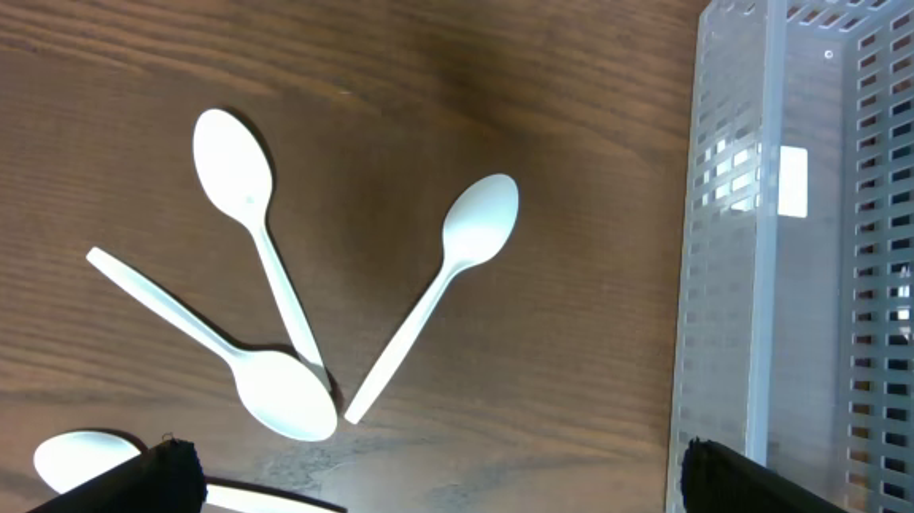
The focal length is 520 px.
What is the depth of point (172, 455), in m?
0.087
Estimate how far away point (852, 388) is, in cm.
30.6
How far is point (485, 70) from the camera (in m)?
0.316
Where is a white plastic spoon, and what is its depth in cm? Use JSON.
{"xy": [480, 221], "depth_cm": 30.3}
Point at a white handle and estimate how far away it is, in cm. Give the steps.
Position in the image: (131, 280)
Edges: (91, 251), (232, 357)
Apparent size = sqrt((232 - 91)^2 + (357 - 251)^2) = 176 px
Real size ≈ 9.9 cm
Distance from the camera = focal length * real size / apparent size = 520 * 9.9 / 176 = 29.2 cm
